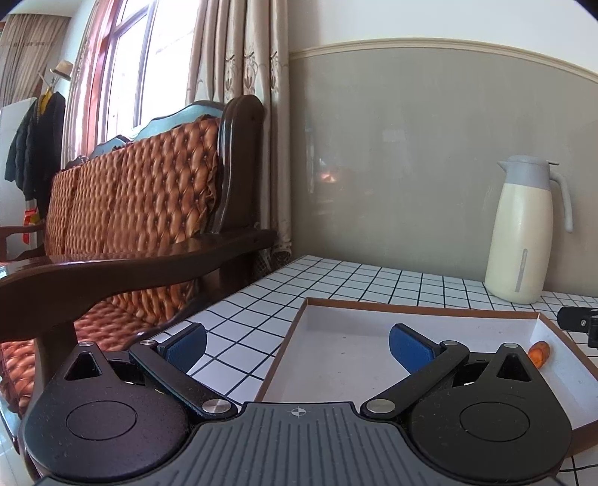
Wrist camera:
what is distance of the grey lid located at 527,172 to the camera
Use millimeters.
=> 360
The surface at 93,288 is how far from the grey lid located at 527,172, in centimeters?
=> 69.6
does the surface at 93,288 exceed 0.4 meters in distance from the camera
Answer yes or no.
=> No.
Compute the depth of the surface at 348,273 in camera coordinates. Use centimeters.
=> 58.0
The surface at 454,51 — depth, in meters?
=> 0.450
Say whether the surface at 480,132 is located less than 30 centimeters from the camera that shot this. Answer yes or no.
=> No.
